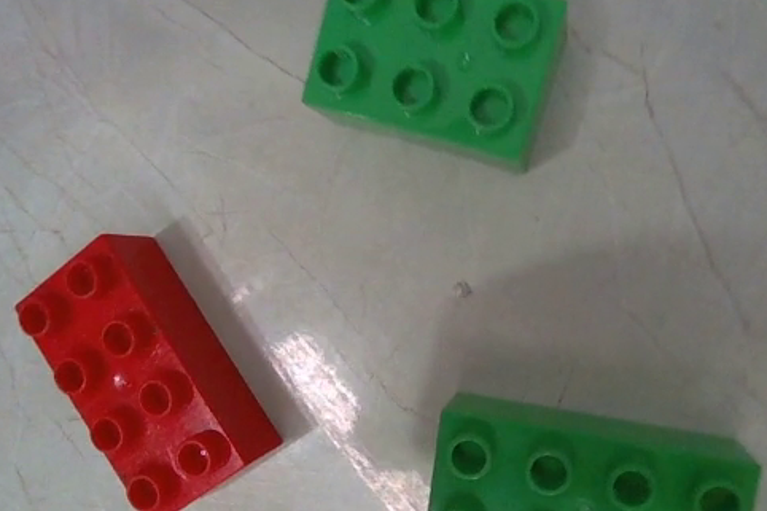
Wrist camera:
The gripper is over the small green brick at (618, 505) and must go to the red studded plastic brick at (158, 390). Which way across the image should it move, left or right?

left

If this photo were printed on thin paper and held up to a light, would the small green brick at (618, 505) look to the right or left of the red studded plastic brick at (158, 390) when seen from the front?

right

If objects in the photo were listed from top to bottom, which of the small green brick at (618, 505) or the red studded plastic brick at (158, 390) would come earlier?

the red studded plastic brick

